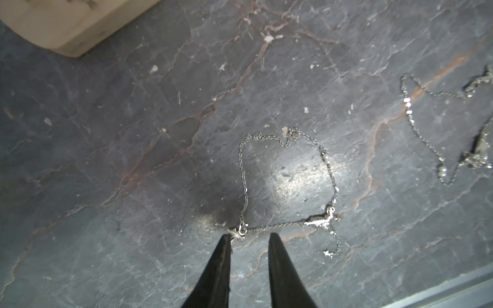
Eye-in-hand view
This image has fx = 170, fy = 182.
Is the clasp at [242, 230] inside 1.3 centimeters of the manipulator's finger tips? Nope.
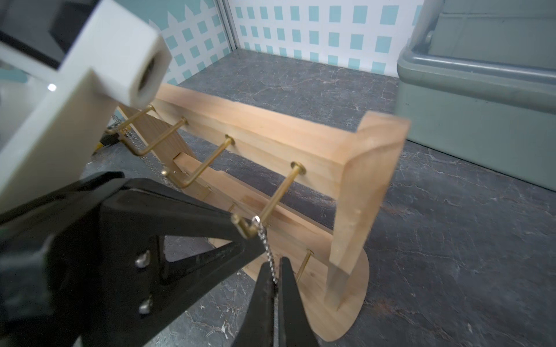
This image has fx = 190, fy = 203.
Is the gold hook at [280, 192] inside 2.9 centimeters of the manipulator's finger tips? Nope.
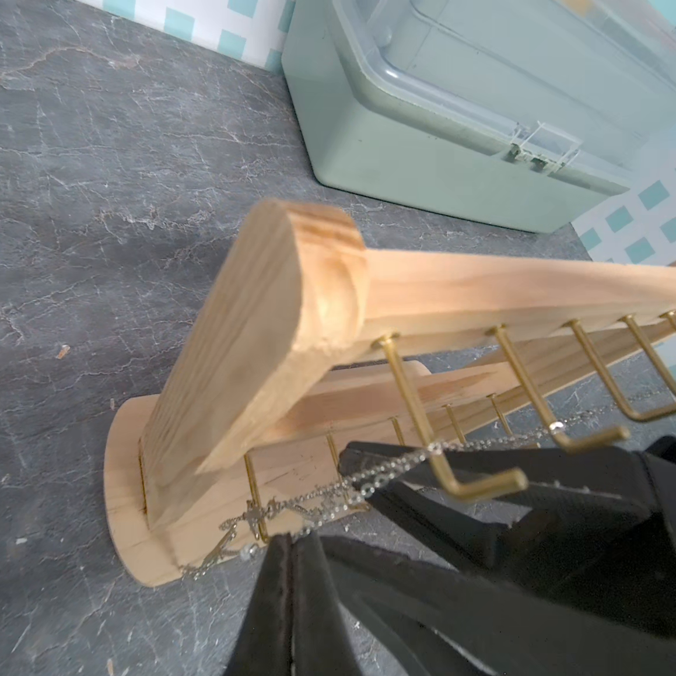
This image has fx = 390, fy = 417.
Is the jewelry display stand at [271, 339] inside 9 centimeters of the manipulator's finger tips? Yep.
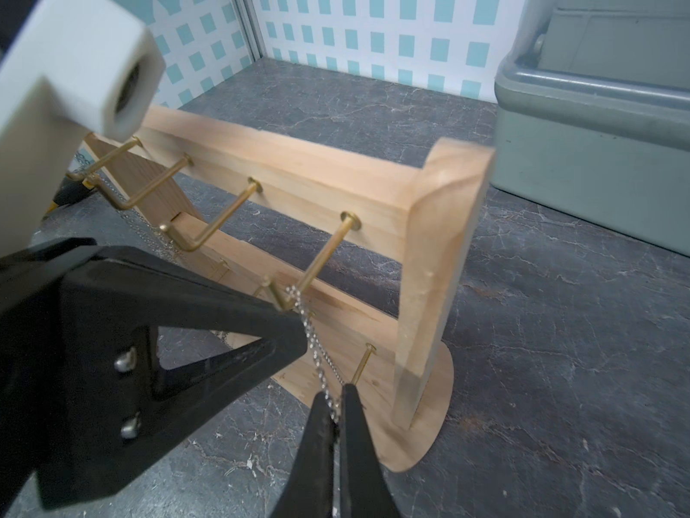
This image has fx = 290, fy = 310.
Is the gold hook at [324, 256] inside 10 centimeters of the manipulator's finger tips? Yep.
